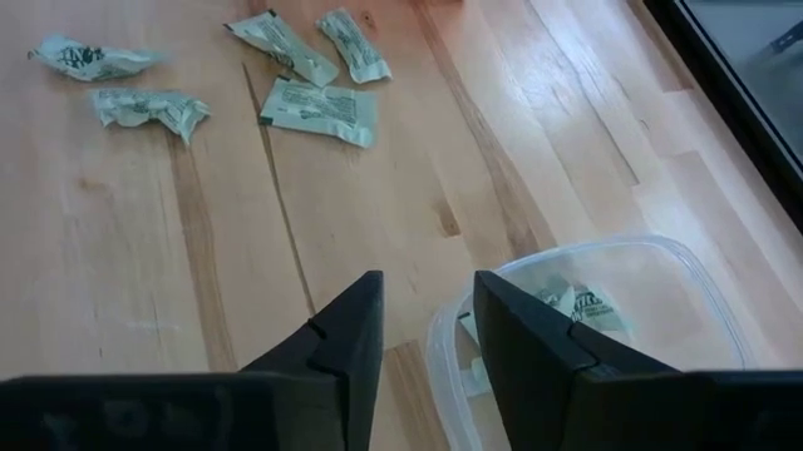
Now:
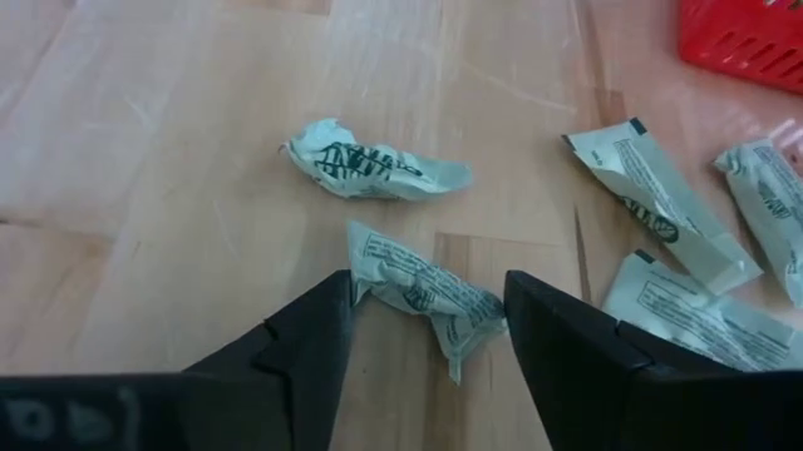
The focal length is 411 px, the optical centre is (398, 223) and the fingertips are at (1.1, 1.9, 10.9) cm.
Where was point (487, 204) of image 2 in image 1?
[187, 69]
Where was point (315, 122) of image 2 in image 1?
[48, 36]
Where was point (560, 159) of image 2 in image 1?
[227, 38]
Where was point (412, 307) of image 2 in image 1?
[142, 114]
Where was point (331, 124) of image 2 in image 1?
[62, 38]
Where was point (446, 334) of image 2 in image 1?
[168, 120]
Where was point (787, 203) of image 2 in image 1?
[349, 36]
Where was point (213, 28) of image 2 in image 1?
out of view
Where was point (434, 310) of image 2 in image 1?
[154, 109]
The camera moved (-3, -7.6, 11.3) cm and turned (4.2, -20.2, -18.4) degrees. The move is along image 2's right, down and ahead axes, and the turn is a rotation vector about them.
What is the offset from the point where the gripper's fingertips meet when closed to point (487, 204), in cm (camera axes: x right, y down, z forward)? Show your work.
Same point in image 1: (187, 69)
Lens distortion: small
With the camera's turn undone = (187, 69) rotated by (-4.2, 20.2, 18.4) degrees = (395, 84)
Parallax in y = 84 - 204 = -120 px
Pixels from centre = 84 - 223 = -139 px
Depth = (focal length * move down - pixels from centre * move ahead) / parallax = (411 * (-7.6) - (-139) * 11.3) / (-120) = (-3123.6 - (-1570.7)) / (-120) = -1552.9 / (-120) = 12.9 cm
Right of the camera = (x - centre x) * depth / focal length = (487 - 398) * 12.9 / 411 = 2.8 cm
Down from the camera = (y - centre y) * depth / focal length = (204 - 223) * 12.9 / 411 = -0.6 cm
Offset = (right, down, depth) - fingertips = (2.8, -0.6, 12.9) - (1.1, 1.9, 10.9) = (1.7, -2.5, 2.0) cm
Is that point where the fingertips would close? no
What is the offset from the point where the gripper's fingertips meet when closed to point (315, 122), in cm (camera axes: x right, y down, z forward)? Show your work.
Same point in image 1: (48, 36)
Lens distortion: small
With the camera's turn undone = (48, 36) rotated by (-4.2, 20.2, 18.4) degrees = (304, 39)
Parallax in y = 39 - 122 = -83 px
Pixels from centre = 39 - 223 = -184 px
Depth = (focal length * move down - pixels from centre * move ahead) / parallax = (411 * (-7.6) - (-184) * 11.3) / (-83) = (-3123.6 - (-2079.2)) / (-83) = -1044.4 / (-83) = 12.6 cm
Right of the camera = (x - centre x) * depth / focal length = (315 - 398) * 12.6 / 411 = -2.5 cm
Down from the camera = (y - centre y) * depth / focal length = (122 - 223) * 12.6 / 411 = -3.1 cm
Offset = (right, down, depth) - fingertips = (-2.5, -3.1, 12.6) - (1.1, 1.9, 10.9) = (-3.6, -5.0, 1.7) cm
Is that point where the fingertips would close? no
